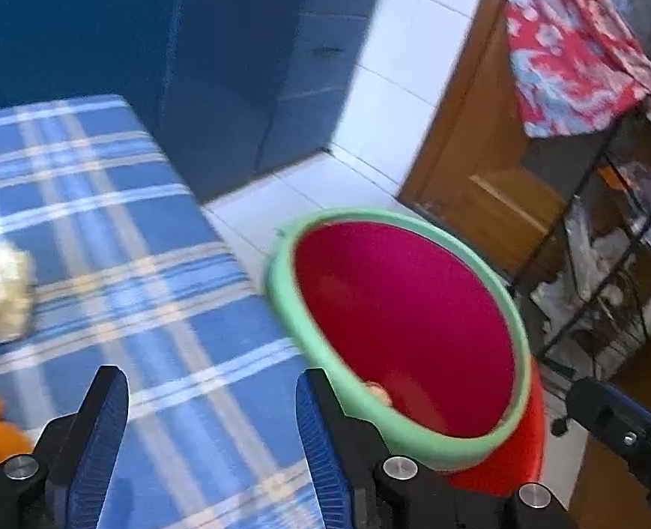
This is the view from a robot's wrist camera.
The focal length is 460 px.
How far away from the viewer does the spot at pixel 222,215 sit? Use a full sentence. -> Measured from the camera, the spot at pixel 222,215 is 117.8 cm away.
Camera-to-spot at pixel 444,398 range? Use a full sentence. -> The z-distance from the camera to the spot at pixel 444,398 is 47.3 cm.
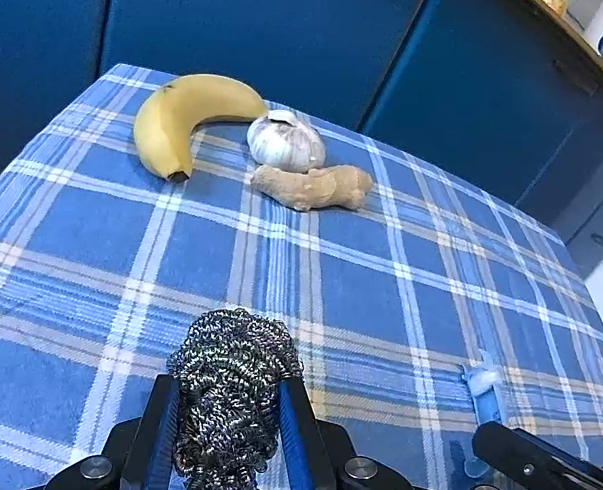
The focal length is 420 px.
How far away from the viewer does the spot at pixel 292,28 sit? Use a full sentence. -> Measured from the camera, the spot at pixel 292,28 is 47.2 cm away.
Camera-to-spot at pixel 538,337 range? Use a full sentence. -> The z-distance from the camera to the spot at pixel 538,337 is 29.0 cm.
